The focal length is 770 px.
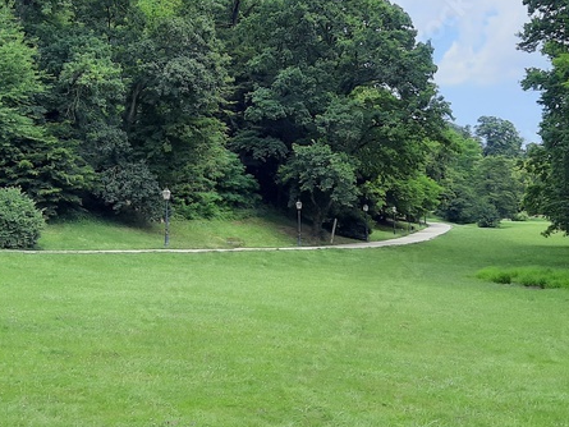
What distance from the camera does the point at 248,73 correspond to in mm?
50588

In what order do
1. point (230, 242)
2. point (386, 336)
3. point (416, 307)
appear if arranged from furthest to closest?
point (230, 242), point (416, 307), point (386, 336)

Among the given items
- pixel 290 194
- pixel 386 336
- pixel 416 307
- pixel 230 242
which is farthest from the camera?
pixel 290 194

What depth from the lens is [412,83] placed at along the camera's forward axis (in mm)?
45411

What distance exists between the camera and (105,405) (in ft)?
26.0

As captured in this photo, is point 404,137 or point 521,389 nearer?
point 521,389

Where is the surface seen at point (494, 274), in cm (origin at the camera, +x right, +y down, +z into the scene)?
(708, 201, 2662)

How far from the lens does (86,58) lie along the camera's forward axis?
3705 cm

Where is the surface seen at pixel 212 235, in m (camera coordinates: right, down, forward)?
(-3.95, 1.18, 42.22)

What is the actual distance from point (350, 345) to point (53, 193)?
27341mm

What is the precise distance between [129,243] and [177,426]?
96.7ft

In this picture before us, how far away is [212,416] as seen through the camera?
25.3 ft

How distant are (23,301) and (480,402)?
9598 mm

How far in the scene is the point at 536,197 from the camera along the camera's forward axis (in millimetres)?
43631

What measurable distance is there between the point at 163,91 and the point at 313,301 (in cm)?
2383

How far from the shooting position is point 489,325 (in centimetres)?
1520

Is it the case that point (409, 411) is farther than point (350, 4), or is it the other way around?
point (350, 4)

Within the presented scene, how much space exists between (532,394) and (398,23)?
42419 millimetres

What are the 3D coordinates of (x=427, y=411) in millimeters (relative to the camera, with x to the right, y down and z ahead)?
(1500, 2067, 8358)

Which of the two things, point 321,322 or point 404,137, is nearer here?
point 321,322

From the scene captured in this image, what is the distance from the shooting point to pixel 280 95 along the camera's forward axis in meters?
47.7

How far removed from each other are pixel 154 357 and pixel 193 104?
30.9 metres

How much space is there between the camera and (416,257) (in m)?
38.1
